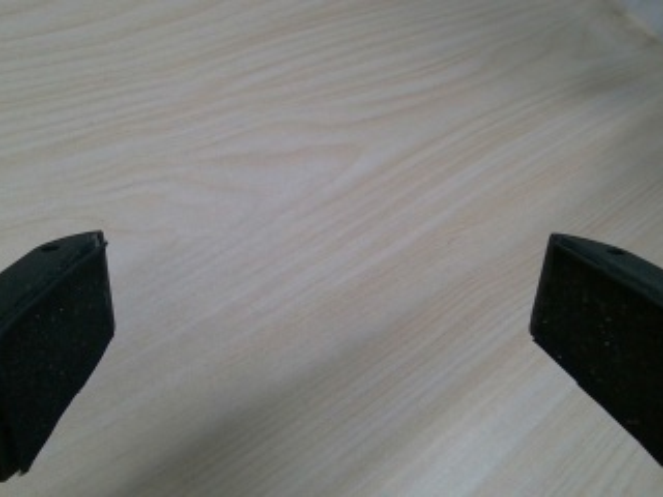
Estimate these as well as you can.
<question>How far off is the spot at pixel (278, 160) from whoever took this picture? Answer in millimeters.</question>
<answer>It's 193 mm away.</answer>
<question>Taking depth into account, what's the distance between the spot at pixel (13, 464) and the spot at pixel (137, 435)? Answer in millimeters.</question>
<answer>I get 70 mm.</answer>
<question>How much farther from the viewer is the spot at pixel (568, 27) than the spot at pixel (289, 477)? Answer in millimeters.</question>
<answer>I'd say 202 mm.</answer>
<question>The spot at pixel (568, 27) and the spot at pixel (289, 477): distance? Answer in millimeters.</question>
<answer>I'd say 353 mm.</answer>
